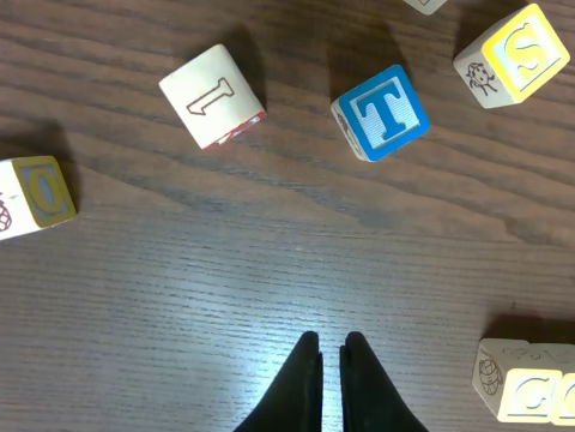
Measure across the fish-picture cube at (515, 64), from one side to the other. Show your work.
Physical size ≈ 3.3 cm
Edges: (490, 27), (534, 91)
Size in pixels = √((534 − 490)² + (91 − 27)²) = 78 px
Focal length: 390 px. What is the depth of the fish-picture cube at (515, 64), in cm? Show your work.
Depth = focal length × physical size / size in pixels = 390 × 3.3 / 78 = 16.5 cm
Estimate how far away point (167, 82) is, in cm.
14.9
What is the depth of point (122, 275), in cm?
19.2
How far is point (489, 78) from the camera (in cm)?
16.9
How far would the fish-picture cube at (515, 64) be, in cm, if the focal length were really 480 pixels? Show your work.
Depth = focal length × physical size / size in pixels = 480 × 3.3 / 78 = 20.3 cm
